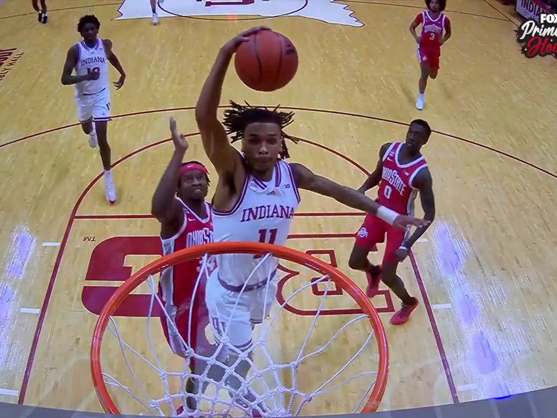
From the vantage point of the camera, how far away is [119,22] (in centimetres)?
989

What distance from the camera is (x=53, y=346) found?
376 cm

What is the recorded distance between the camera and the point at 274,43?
260cm

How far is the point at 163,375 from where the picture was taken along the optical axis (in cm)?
280

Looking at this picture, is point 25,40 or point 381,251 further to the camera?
point 25,40

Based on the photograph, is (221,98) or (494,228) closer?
(494,228)

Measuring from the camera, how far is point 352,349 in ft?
12.5

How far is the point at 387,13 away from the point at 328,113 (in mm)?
4719

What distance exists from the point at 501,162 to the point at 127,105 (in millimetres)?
4416

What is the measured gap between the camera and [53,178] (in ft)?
18.1

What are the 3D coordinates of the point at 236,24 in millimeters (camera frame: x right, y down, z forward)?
(-741, -3243, 9841)

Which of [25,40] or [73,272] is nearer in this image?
[73,272]

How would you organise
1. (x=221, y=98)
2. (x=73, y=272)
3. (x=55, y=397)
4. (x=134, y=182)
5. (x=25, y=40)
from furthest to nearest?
(x=25, y=40) > (x=221, y=98) > (x=134, y=182) > (x=73, y=272) > (x=55, y=397)

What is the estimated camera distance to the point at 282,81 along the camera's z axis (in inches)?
108

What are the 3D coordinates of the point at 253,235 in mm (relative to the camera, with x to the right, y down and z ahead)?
(-119, 123, 2624)

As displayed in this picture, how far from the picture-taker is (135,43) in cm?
899

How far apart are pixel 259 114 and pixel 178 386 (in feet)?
5.59

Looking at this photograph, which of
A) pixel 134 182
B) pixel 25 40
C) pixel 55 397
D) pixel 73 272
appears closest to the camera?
pixel 55 397

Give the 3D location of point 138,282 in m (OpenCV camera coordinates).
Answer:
(-0.67, 0.35, 2.65)

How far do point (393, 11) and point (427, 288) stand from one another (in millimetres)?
7804

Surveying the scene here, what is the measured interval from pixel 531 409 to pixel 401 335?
2895 mm

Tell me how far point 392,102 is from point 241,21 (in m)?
3.99

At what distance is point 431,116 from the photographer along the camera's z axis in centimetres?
687
